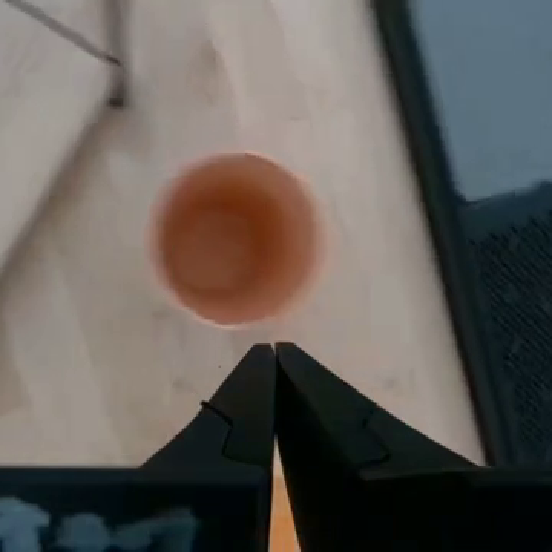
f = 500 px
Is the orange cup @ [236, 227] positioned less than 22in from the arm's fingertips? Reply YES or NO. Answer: YES
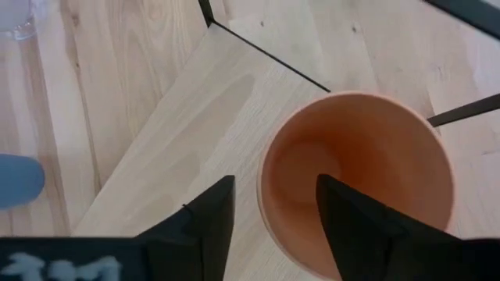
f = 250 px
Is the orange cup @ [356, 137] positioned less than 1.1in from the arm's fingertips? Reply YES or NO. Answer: NO
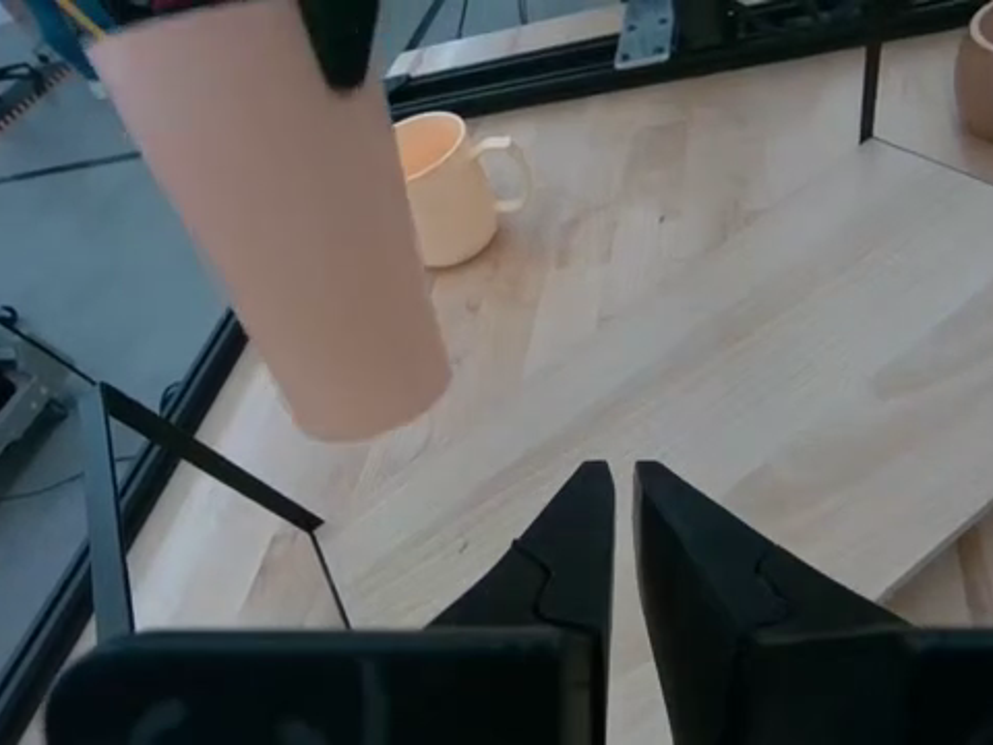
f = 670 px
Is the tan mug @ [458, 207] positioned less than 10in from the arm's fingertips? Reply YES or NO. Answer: NO
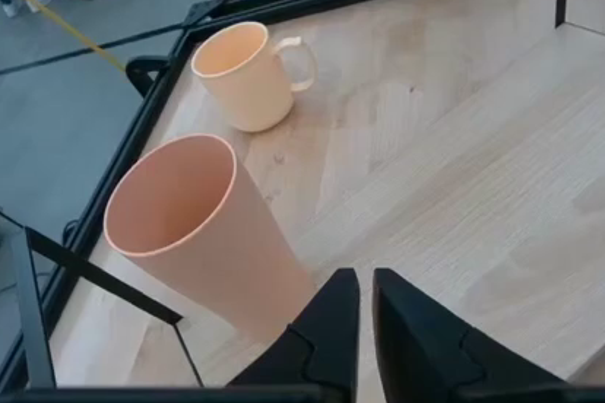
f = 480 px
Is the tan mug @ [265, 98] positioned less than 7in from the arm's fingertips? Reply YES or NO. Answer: NO
